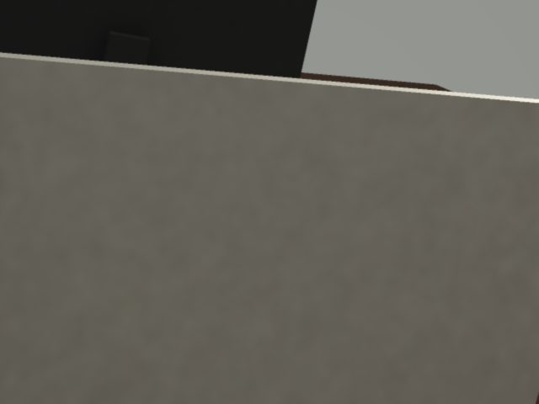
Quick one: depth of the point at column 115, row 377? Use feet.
About 5 feet
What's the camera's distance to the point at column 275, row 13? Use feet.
About 6 feet
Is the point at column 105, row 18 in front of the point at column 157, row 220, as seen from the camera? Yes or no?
No
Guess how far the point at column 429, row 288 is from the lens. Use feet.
About 6 feet
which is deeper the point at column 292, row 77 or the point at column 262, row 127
The point at column 292, row 77
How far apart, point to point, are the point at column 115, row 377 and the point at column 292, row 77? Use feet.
About 2 feet
